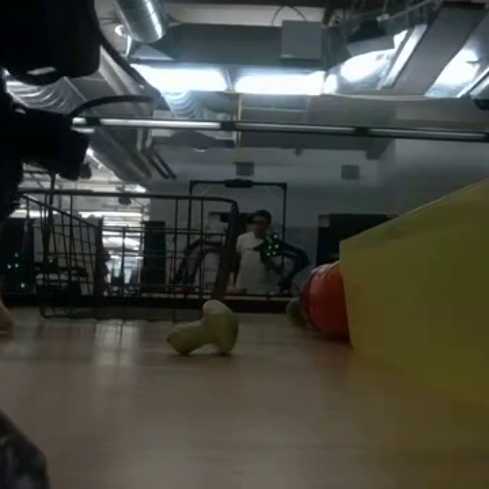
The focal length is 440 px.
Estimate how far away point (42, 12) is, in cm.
28.4
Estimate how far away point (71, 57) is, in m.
0.309
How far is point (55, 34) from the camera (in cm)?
29.1
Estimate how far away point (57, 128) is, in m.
0.337
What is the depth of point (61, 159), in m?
0.338
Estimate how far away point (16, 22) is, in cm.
28.9
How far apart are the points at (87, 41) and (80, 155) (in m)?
0.083
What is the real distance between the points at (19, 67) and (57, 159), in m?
0.068
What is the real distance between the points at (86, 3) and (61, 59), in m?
0.049
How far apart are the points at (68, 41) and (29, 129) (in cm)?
7.4
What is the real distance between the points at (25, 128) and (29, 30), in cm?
6.9
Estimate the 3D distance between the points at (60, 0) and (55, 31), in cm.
2.2
